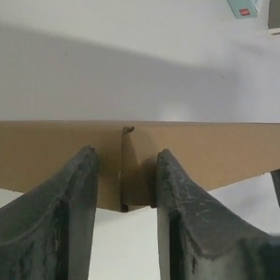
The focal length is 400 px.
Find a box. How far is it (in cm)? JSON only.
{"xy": [20, 152], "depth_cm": 18.1}
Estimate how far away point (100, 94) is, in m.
0.323
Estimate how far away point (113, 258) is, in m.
0.333
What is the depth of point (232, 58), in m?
0.541
